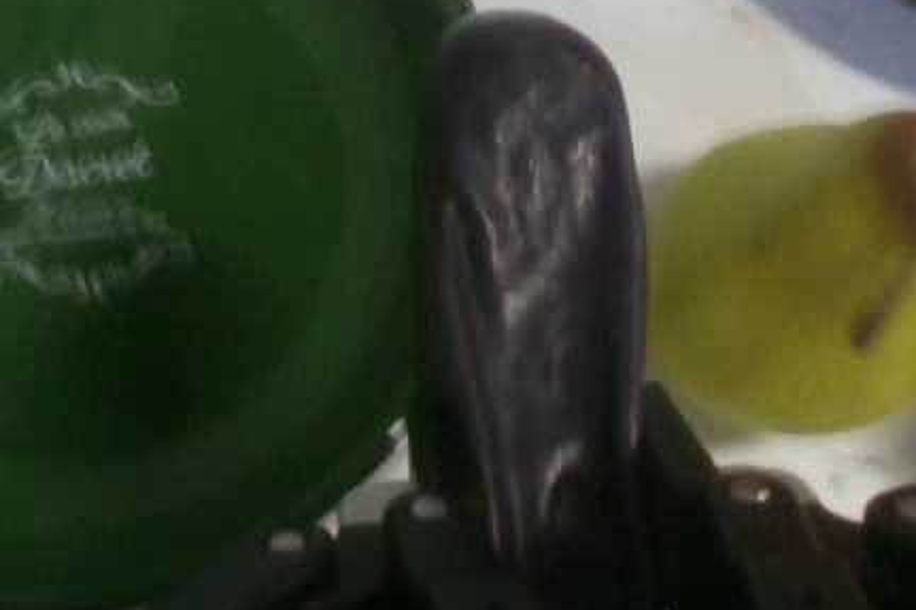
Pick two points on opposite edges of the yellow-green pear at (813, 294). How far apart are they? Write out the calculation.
True size ≈ 7.0 cm
Opposite edges: (811, 434), (816, 126)
Apparent size = √((816 - 811)² + (434 - 126)²) = 308 px
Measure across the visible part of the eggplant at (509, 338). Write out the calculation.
True size ≈ 3.0 cm
Opposite edges: (417, 343), (642, 331)
Apparent size = √((642 - 417)² + (343 - 331)²) = 225 px
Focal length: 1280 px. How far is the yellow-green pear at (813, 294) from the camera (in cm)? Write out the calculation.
Distance from the camera = focal length × true size / apparent size = 1280 × 7.0 / 308 = 29.1 cm
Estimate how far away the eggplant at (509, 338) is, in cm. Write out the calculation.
Distance from the camera = focal length × true size / apparent size = 1280 × 3.0 / 225 = 17.1 cm
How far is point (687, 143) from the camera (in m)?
0.356
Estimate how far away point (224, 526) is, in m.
0.301
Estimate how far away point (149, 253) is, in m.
0.327
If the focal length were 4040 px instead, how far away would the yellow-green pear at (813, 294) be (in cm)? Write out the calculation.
Distance from the camera = focal length × true size / apparent size = 4040 × 7.0 / 308 = 91.8 cm
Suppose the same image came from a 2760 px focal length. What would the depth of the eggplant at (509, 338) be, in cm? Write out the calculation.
Distance from the camera = focal length × true size / apparent size = 2760 × 3.0 / 225 = 36.8 cm
